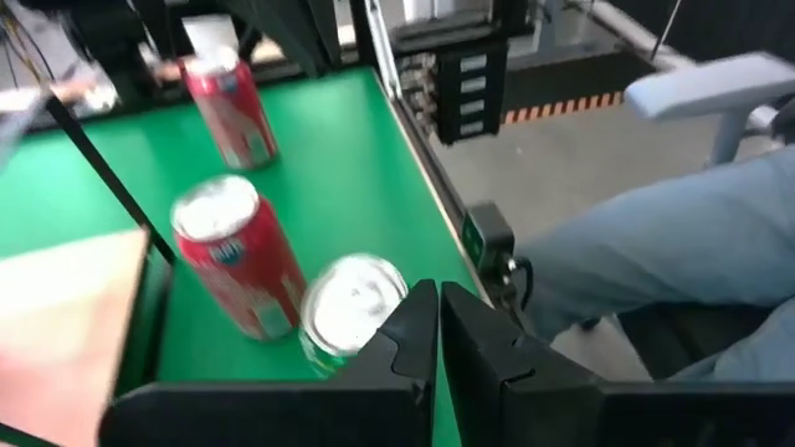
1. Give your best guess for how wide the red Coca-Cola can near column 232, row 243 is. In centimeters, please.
5.9 centimeters.
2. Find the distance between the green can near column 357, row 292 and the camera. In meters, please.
0.197 meters.
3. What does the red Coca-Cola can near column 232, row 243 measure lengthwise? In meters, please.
0.127 meters.
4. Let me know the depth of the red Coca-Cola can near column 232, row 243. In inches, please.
9.7 inches.
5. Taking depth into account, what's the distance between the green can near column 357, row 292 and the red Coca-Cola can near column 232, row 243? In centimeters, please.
9.7 centimeters.
